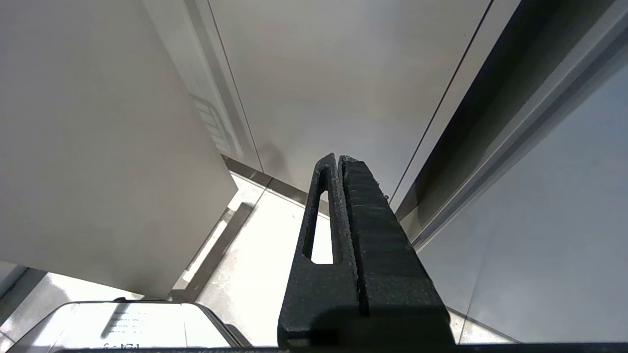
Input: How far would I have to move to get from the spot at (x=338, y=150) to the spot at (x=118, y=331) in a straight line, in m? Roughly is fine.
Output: My estimate is 0.57 metres.
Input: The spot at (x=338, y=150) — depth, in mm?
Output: Estimated at 776 millimetres.
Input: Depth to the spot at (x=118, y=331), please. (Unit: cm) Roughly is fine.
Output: 54 centimetres.
